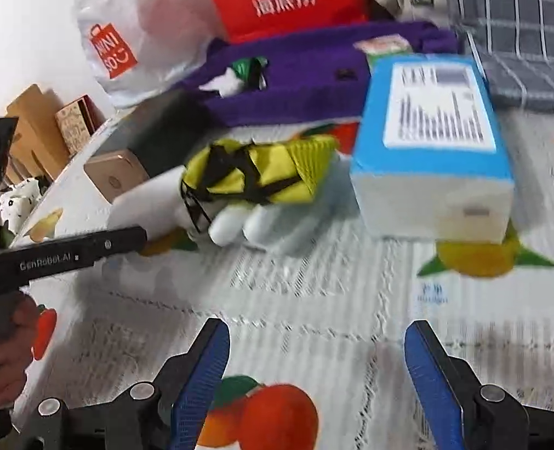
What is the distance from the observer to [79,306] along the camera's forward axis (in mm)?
257

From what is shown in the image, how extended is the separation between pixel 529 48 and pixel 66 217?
62.2 cm

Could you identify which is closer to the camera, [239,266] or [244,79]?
[239,266]

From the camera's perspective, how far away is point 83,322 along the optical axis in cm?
24.3

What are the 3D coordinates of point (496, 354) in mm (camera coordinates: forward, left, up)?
(132, -107, -64)

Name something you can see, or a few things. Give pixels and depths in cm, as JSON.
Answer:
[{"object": "blue box", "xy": [434, 140], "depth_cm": 16.6}]

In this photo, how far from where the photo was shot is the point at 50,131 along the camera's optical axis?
85.9 centimetres

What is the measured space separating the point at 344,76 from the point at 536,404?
0.365m

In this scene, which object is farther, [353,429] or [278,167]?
[278,167]

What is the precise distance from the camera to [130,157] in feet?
0.922

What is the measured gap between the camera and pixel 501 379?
0.123 meters

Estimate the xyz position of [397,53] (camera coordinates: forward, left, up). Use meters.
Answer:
(0.322, -0.127, 0.192)

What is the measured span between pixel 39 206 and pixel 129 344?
37.8cm

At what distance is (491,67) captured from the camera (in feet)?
0.843

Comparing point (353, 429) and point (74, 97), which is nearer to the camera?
point (353, 429)

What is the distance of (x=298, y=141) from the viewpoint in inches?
8.62

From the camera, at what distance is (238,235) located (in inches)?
8.37

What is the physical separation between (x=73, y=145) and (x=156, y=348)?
953 millimetres
